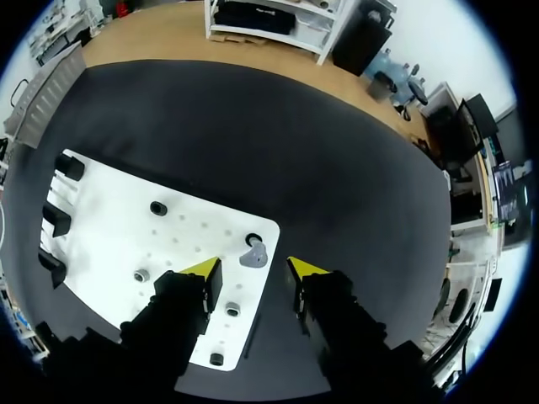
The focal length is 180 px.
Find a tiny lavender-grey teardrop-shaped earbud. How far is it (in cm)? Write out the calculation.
Location: (253, 256)
Edge pixels: (249, 267), (262, 242)
Span in the image = sqrt((262 - 249)^2 + (267 - 242)^2) = 28 px
Physical span ≈ 1.8 cm
Distance from the camera = focal length * physical span / span in the image = 180 * 1.8 / 28 = 11.6 cm
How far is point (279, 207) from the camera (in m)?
0.155
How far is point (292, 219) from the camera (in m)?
0.155
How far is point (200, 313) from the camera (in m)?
0.067
